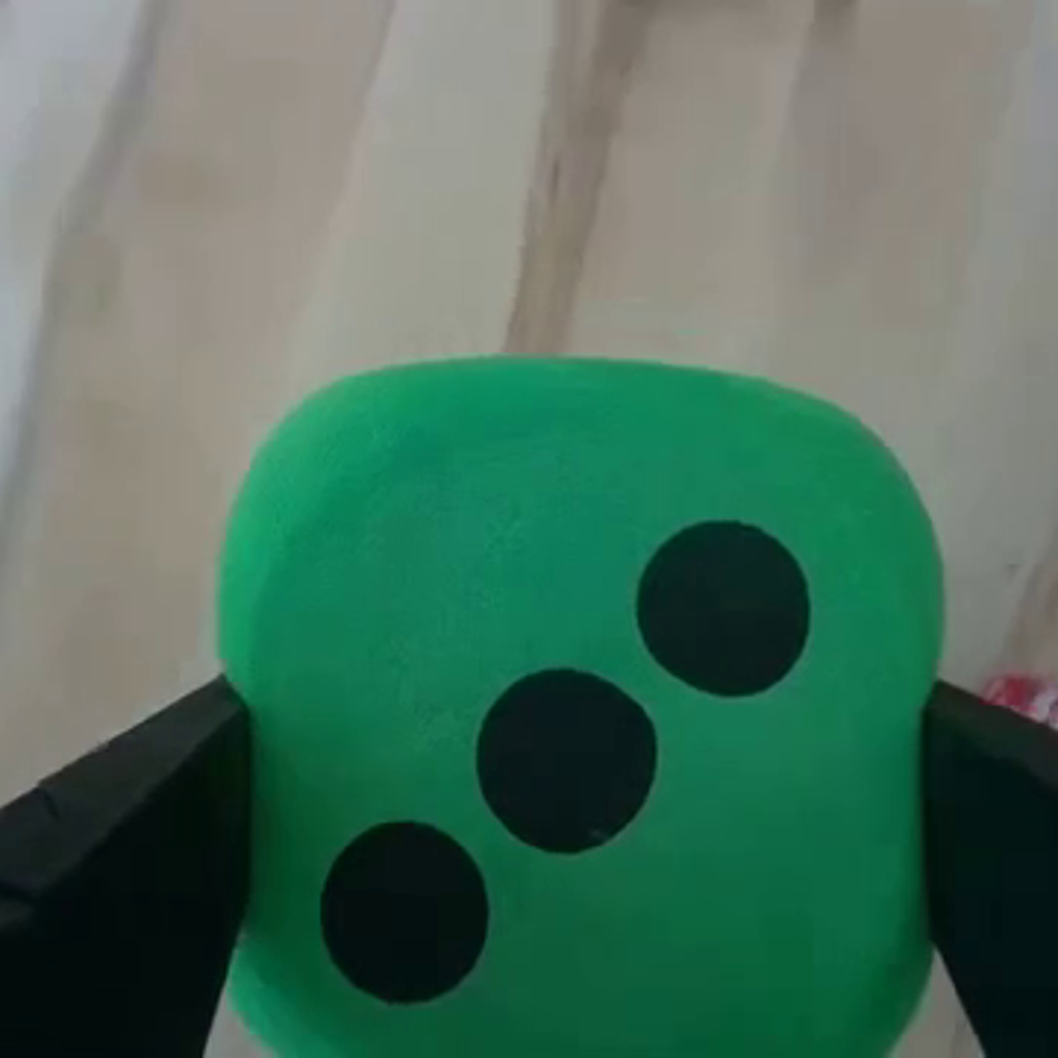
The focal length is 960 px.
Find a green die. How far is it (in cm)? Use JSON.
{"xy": [580, 621], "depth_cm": 9.1}
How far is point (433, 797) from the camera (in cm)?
9.0
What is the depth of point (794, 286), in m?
0.19
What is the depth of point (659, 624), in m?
0.09
